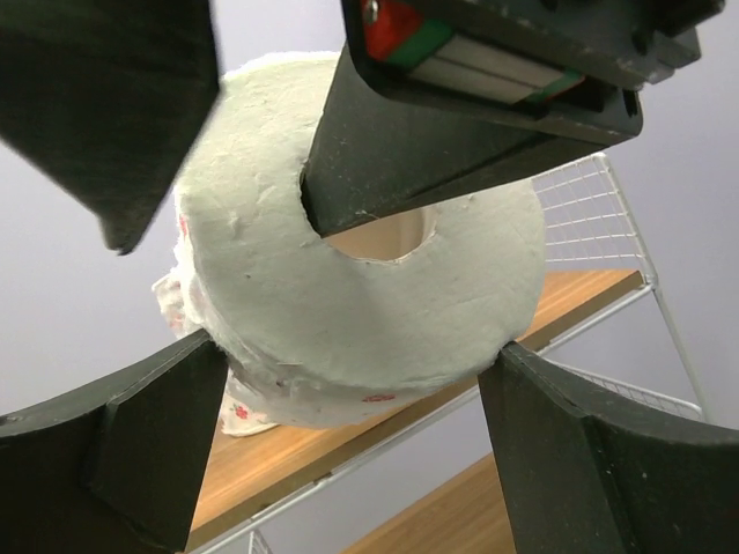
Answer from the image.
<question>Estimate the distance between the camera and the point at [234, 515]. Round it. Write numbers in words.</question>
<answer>twenty centimetres</answer>
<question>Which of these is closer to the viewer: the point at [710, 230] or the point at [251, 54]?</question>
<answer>the point at [710, 230]</answer>
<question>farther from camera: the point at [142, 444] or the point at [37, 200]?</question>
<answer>the point at [37, 200]</answer>
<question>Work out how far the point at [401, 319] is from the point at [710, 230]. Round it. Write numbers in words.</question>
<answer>forty-eight centimetres</answer>
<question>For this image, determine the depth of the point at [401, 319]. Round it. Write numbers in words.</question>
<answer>twelve centimetres</answer>
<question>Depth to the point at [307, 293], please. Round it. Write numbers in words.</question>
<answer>eleven centimetres</answer>
